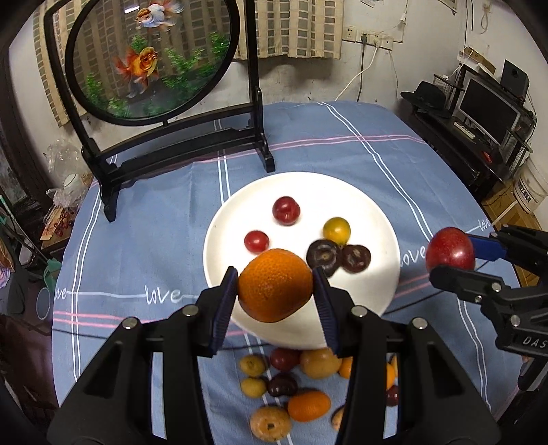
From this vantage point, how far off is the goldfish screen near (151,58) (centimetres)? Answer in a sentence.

The range from the camera to the goldfish screen near (151,58) is 21.6 cm.

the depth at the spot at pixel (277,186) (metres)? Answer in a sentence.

Seen from the camera, the spot at pixel (277,186) lies at a depth of 0.330 m.

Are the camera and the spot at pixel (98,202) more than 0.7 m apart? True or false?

false

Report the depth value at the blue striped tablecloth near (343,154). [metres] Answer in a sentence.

Seen from the camera, the blue striped tablecloth near (343,154) lies at a depth of 0.398 m.

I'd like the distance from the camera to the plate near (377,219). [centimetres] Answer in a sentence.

Relative to the camera, the plate near (377,219) sits at a depth of 28.3 cm.

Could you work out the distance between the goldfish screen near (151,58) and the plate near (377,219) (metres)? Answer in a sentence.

Going straight from the goldfish screen near (151,58) to the plate near (377,219) covers 0.432 m.

